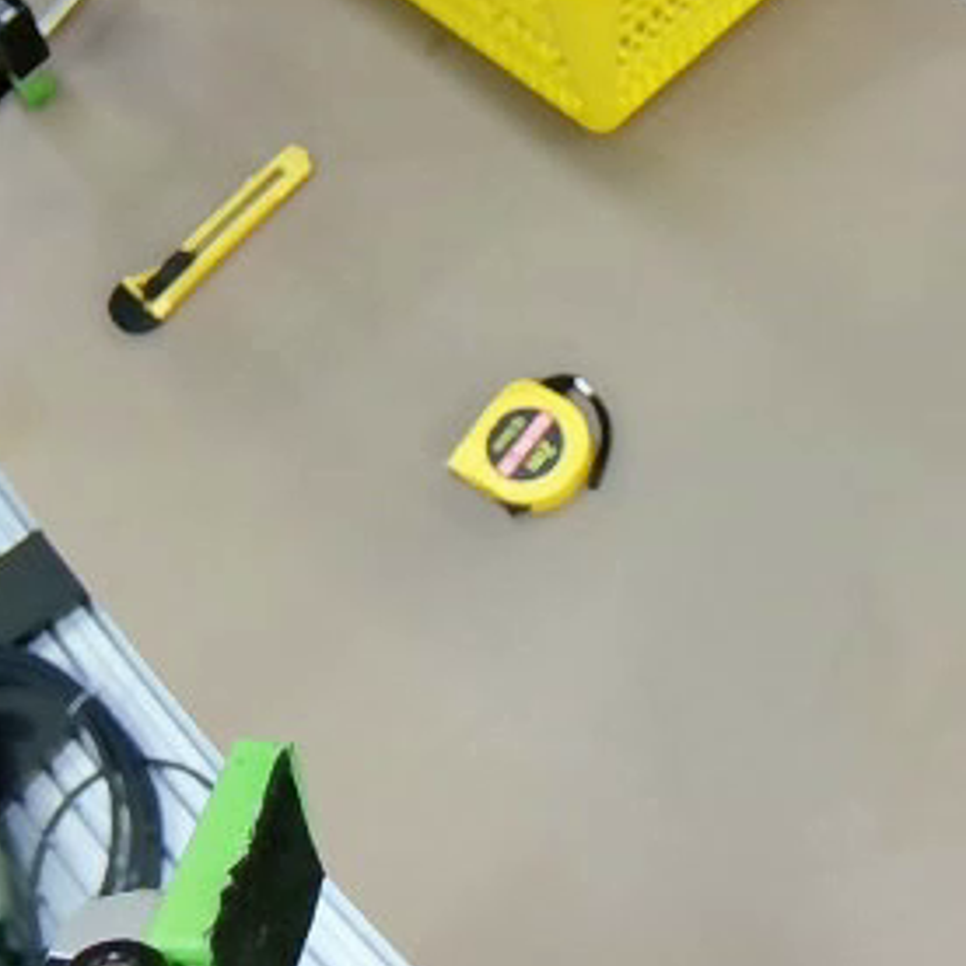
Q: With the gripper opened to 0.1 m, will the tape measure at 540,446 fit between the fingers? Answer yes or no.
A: yes
